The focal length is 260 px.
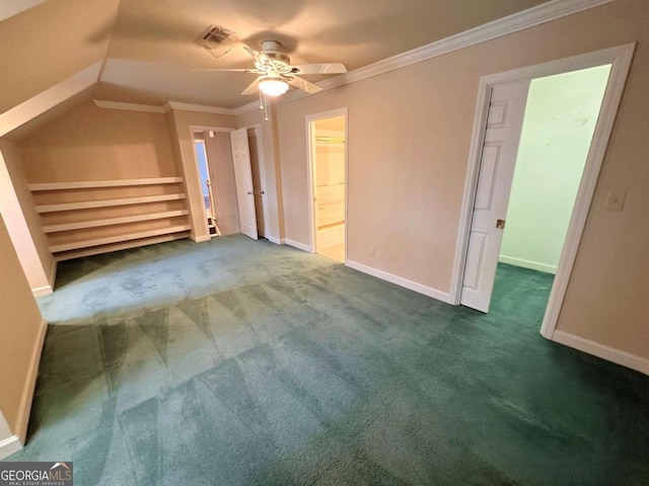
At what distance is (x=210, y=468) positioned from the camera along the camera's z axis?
4.31 ft

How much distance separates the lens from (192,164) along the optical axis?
4906 millimetres

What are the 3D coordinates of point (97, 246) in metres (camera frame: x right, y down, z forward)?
(-4.10, 0.06, 4.66)

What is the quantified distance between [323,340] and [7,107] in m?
3.21

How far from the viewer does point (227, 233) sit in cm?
587

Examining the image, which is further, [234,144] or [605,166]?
[234,144]

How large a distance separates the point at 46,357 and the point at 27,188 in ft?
10.2

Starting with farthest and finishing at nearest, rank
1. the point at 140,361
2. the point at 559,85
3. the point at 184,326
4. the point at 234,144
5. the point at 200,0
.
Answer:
1. the point at 234,144
2. the point at 559,85
3. the point at 184,326
4. the point at 140,361
5. the point at 200,0

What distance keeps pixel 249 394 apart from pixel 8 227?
11.7 feet

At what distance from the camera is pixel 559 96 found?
3090mm

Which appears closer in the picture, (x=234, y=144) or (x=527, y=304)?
(x=527, y=304)

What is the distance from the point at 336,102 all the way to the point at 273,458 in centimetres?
361

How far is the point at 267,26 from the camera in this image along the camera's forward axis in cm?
201

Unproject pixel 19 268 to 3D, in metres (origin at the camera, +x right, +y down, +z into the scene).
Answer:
(-2.62, 0.22, 2.22)

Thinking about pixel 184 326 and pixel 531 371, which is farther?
pixel 184 326

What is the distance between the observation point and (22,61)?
5.26 feet

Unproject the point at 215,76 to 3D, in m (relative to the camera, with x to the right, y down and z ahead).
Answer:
(-1.31, -2.00, 3.10)

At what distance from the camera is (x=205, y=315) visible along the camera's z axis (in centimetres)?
267

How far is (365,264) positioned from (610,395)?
2415 millimetres

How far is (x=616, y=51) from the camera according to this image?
163 centimetres

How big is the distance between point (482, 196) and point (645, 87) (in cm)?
110

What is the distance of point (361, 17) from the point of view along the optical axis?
75.0 inches

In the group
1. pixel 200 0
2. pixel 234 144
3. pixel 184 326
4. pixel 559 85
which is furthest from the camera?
pixel 234 144
